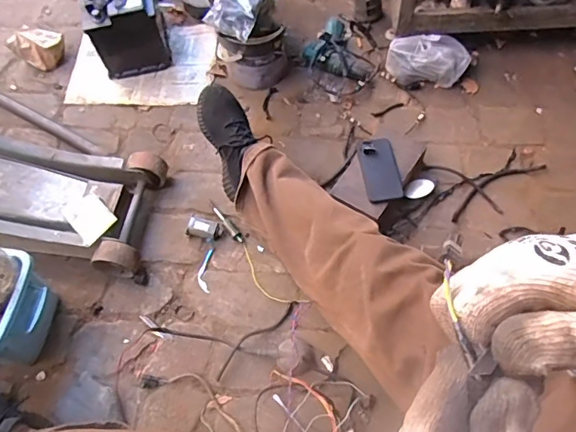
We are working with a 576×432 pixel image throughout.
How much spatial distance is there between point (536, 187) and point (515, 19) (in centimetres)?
39.2

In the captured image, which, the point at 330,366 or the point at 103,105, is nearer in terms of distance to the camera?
the point at 330,366

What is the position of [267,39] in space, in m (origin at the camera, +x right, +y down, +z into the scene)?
(-0.044, -0.391, 1.072)

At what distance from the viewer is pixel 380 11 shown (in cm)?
124.7

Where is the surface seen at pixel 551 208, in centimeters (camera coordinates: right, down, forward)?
(56.6, -1.6, 102.0)

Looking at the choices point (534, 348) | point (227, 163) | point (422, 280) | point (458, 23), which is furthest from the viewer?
point (458, 23)

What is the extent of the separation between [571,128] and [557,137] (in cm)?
4.6

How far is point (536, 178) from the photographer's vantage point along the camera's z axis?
3.441 ft

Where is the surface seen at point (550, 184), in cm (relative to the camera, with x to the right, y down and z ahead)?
(57.6, -7.0, 104.1)

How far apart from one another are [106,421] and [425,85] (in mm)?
992

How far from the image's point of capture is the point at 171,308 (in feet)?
3.163

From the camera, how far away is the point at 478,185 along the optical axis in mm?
1050

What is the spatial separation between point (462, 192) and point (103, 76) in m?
0.897

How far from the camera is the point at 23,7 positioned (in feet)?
4.336

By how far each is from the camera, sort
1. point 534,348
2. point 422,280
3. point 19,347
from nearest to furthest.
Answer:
point 534,348 < point 422,280 < point 19,347

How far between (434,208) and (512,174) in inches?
7.80

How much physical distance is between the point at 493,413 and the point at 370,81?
1078mm

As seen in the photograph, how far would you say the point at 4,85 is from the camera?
1.220 m

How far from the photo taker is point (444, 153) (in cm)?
109.4

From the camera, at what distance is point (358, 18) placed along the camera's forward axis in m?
1.268

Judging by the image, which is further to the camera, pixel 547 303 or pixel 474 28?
pixel 474 28

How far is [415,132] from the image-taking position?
3.639 ft

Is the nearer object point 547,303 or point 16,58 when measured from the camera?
point 547,303
